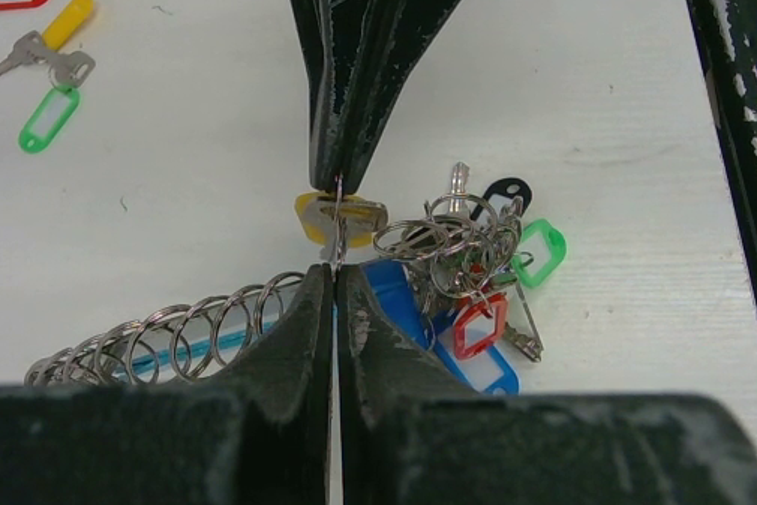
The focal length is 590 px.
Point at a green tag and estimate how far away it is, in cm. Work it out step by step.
Pixel: (60, 101)
Endpoints: (25, 151), (71, 87)
Span in the image = sqrt((71 - 25)**2 + (151 - 87)**2) = 79 px
Physical span ~ 4.8 cm
Depth = focal length * physical span / span in the image = 590 * 4.8 / 79 = 35.8 cm
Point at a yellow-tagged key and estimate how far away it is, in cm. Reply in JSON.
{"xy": [77, 11], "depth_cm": 37.6}
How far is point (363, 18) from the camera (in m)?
0.115
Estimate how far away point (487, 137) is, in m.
0.296
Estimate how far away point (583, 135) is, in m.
0.287
